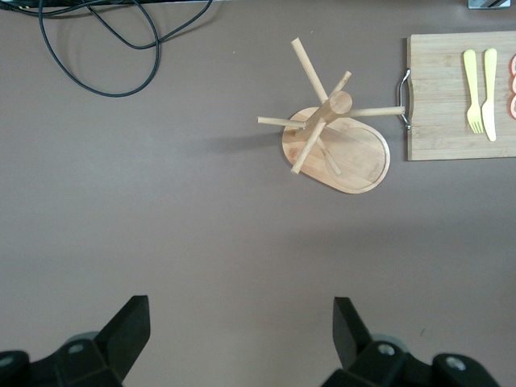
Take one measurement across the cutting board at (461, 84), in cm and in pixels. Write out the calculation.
True span ≈ 23.8 cm
Opposite edges: (461, 33), (462, 158)
Span in the image = √((462 − 461)² + (158 − 33)²) = 125 px
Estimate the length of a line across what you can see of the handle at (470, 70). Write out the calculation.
True span ≈ 10.3 cm
Opposite edges: (468, 49), (474, 104)
Span in the image = √((474 − 468)² + (104 − 49)²) = 55 px
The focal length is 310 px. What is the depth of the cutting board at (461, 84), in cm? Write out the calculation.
Depth = focal length × true span / span in the image = 310 × 23.8 / 125 = 59.0 cm
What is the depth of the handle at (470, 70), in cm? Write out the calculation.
Depth = focal length × true span / span in the image = 310 × 10.3 / 55 = 58.1 cm
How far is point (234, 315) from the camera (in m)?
0.64
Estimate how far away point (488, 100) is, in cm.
59.8
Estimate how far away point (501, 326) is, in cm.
65.3
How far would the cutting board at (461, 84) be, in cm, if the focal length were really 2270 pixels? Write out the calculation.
Depth = focal length × true span / span in the image = 2270 × 23.8 / 125 = 432.2 cm
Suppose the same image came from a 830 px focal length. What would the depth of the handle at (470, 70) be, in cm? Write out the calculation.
Depth = focal length × true span / span in the image = 830 × 10.3 / 55 = 155.4 cm
